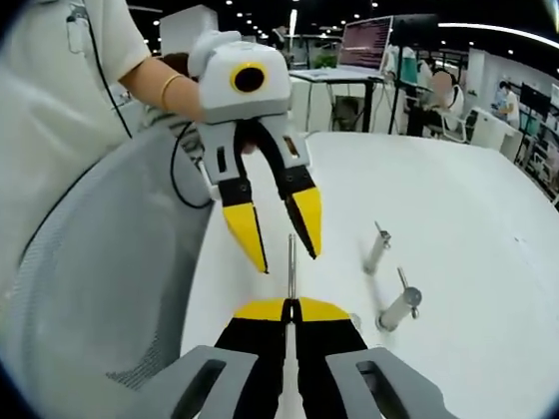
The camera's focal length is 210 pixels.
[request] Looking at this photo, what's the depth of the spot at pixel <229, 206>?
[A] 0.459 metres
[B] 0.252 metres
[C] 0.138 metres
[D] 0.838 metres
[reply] C
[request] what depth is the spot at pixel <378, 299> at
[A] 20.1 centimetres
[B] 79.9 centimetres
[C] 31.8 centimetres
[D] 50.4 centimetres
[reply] A
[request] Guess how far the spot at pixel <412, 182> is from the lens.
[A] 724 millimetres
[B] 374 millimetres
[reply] B
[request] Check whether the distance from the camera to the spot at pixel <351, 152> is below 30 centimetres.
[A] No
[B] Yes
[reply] A
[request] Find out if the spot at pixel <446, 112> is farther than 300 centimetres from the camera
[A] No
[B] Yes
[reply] A
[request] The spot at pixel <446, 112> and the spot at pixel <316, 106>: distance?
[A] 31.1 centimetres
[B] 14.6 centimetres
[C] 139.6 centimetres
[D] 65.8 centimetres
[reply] C
